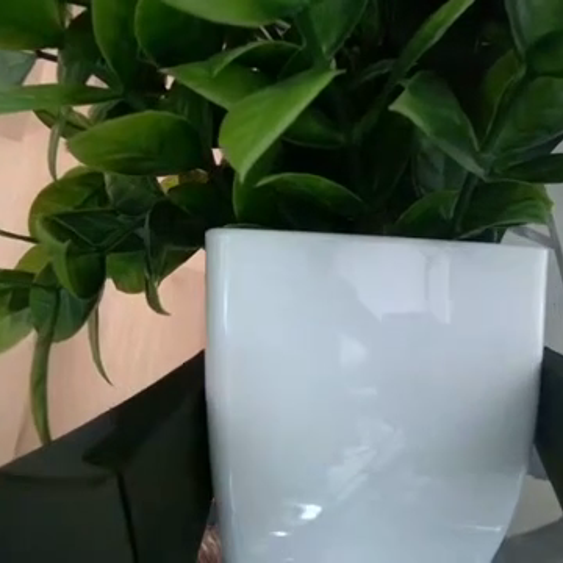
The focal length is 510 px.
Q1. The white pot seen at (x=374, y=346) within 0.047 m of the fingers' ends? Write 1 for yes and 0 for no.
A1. 1

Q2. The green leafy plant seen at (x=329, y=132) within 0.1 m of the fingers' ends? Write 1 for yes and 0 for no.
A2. 1

